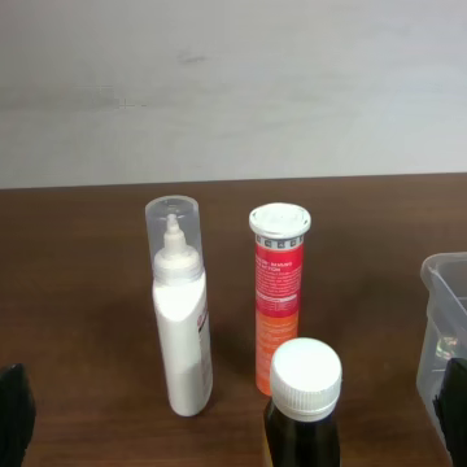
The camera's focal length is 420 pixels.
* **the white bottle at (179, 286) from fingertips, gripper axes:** left: 3.4 centimeters; down: 6.1 centimeters; forward: 13.4 centimeters
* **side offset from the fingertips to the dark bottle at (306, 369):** right: 2.9 centimeters
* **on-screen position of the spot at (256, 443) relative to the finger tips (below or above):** below
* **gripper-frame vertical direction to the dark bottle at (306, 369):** down
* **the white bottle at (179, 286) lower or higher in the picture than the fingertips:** higher
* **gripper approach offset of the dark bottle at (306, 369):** 6.2 centimeters
